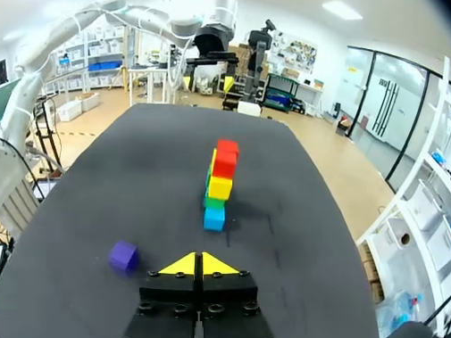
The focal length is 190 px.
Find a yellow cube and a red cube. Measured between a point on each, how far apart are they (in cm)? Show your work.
Yellow cube: at (221, 187), depth ~ 27.3 cm
Red cube: at (227, 160), depth ~ 25.7 cm
Offset in the image plane ~ 3.8 cm
Depth offset = 27.3 - 25.7 = 1.6 cm
Straight-line distance = sqrt(offset in the image plane**2 + depth offset**2) = sqrt(3.8**2 + 1.6**2) = 4.1 cm
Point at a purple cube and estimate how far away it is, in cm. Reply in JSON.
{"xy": [123, 259], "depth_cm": 21.5}
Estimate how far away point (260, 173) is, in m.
0.452
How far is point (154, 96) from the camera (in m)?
3.017
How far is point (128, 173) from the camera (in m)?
0.388
